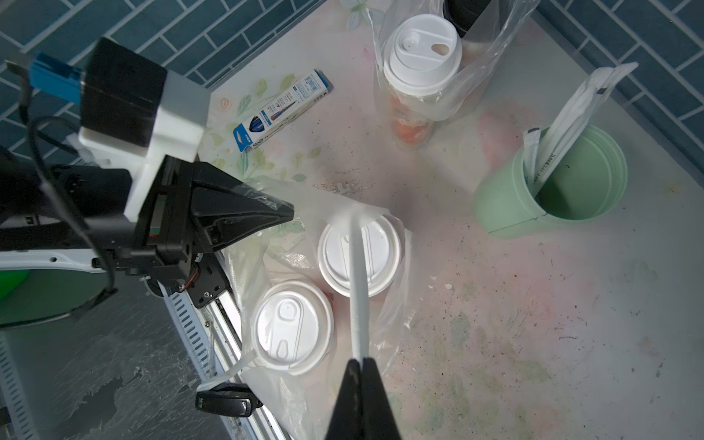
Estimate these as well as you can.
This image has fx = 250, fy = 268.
[request] Is the mint-green cup or the toothpaste box the nearer one?
[reply] The mint-green cup
[request] How wide is the toothpaste box, for grasping purposes?
[reply] 0.05 m
[request] Could you work out the distance between the toothpaste box at (294, 101) and the mint-green cup at (583, 190)?
[reply] 0.48 m
[request] How long is the toothpaste box physically?
[reply] 0.20 m
